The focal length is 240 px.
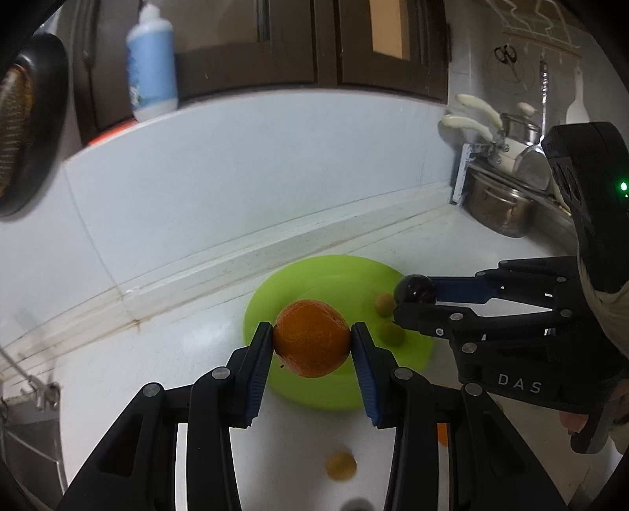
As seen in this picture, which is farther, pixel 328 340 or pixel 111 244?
pixel 111 244

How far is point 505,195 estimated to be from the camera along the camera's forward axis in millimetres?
366

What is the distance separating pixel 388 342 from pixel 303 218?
216 millimetres

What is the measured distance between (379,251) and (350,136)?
0.615 ft

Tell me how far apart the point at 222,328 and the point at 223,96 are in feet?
1.005

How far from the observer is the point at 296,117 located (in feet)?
0.866

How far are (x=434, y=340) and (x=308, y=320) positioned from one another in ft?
0.707

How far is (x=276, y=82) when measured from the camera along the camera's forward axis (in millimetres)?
274

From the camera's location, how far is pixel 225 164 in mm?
256

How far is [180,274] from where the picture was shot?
29.6 centimetres

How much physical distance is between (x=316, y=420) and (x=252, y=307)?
0.489ft

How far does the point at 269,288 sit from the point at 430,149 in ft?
1.370

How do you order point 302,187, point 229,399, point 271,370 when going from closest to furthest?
1. point 229,399
2. point 271,370
3. point 302,187

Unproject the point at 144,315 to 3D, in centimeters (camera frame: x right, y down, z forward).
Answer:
(-24.4, 7.2, 28.5)

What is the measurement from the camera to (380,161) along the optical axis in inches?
14.63

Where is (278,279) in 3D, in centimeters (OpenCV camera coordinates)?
(-4.3, 1.7, 31.6)

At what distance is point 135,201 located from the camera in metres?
0.219

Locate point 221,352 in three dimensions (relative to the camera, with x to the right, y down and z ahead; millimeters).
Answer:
(-103, 99, 253)

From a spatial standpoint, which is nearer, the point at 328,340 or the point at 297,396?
the point at 328,340

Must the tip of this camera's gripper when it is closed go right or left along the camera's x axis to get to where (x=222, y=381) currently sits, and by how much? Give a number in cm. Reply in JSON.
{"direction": "left", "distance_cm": 3.0}

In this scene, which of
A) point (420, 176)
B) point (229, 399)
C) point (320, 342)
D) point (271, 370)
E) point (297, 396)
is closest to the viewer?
point (229, 399)

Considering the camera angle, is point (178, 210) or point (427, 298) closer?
point (427, 298)

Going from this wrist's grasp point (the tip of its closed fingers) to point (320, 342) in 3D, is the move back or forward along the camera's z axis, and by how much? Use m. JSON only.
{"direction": "back", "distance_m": 0.030}

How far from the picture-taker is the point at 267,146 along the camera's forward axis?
27.0 cm

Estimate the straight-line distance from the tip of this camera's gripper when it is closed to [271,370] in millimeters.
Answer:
119

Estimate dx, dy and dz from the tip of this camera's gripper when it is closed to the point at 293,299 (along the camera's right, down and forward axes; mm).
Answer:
(-22, 7, 173)

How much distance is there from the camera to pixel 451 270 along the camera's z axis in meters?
0.343
